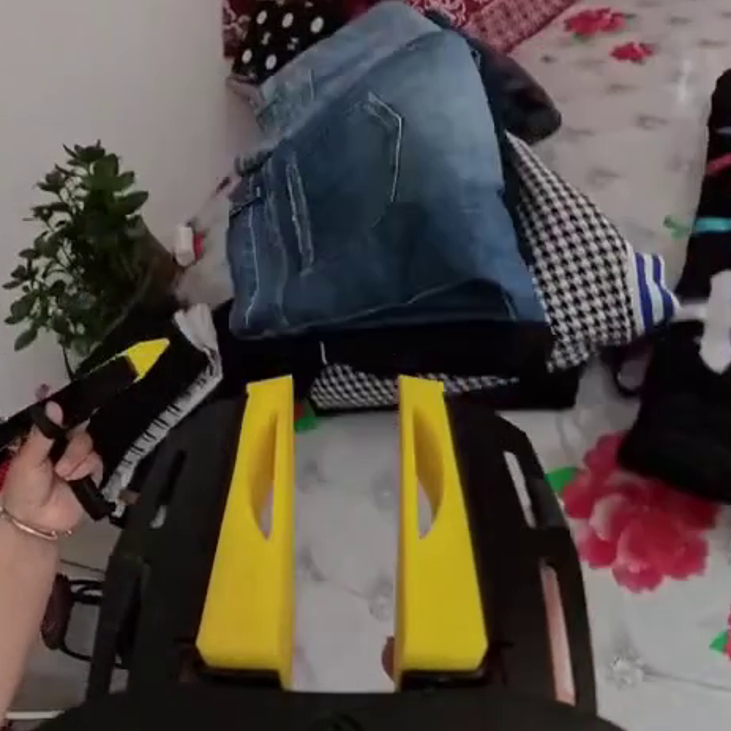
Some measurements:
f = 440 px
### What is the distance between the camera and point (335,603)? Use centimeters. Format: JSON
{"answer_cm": 49.6}

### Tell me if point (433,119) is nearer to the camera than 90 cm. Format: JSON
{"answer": true}

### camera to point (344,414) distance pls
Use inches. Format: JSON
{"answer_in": 25.1}

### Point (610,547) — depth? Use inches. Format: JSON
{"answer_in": 14.5}

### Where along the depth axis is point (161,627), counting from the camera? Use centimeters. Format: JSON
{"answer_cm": 5.8}

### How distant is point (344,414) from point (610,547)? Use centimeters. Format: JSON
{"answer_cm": 39.0}

